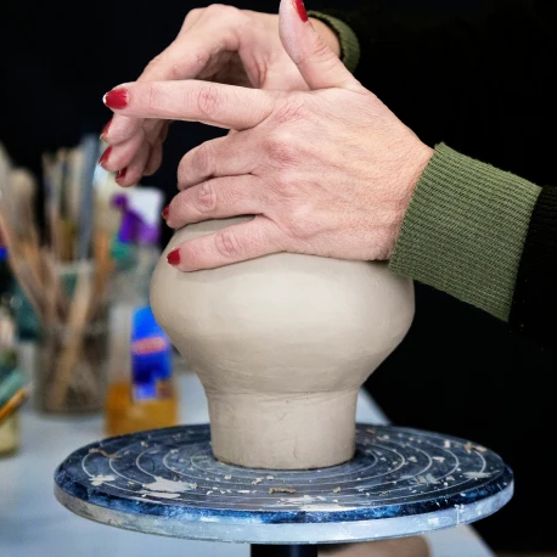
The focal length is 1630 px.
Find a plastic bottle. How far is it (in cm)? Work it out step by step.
Location: (138, 324)
Edges: (135, 190), (138, 428)
Size in pixels = √((138 − 135)² + (428 − 190)²) = 238 px
Actual size ≈ 19.2 cm
Depth = focal length × actual size ÷ size in pixels = 1630 × 19.2 ÷ 238 = 131.5 cm
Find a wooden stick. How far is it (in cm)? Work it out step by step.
Location: (72, 338)
Edges: (55, 409), (88, 264)
Size in pixels = √((88 − 55)² + (409 − 264)²) = 149 px
Actual size ≈ 12.5 cm
Depth = focal length × actual size ÷ size in pixels = 1630 × 12.5 ÷ 149 = 136.7 cm
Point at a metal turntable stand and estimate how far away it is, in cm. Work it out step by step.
Location: (283, 498)
Edges: (54, 490), (510, 490)
Size in pixels = 510 − 54 = 456 px
Actual size ≈ 24.1 cm
Depth = focal length × actual size ÷ size in pixels = 1630 × 24.1 ÷ 456 = 86.1 cm
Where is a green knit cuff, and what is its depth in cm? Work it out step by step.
Location: (466, 230)
Edges: (459, 153), (472, 304)
Size in pixels = √((472 − 459)² + (304 − 153)²) = 152 px
Actual size ≈ 8.5 cm
Depth = focal length × actual size ÷ size in pixels = 1630 × 8.5 ÷ 152 = 91.2 cm
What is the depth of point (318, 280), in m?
0.918
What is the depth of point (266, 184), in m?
0.925
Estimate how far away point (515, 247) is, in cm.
91.1
